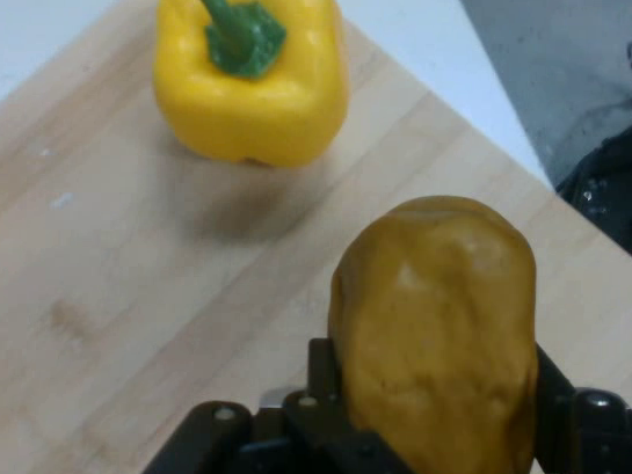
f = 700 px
**Question:** How far is the brown potato at x=434, y=335 from me, looking through this camera?
**Answer:** 0.154 m.

**Question:** depth from camera for pixel x=524, y=51
**Answer:** 0.943 m.

**Question:** Distance of pixel x=13, y=217 from the lens?
**Answer:** 0.309 m.

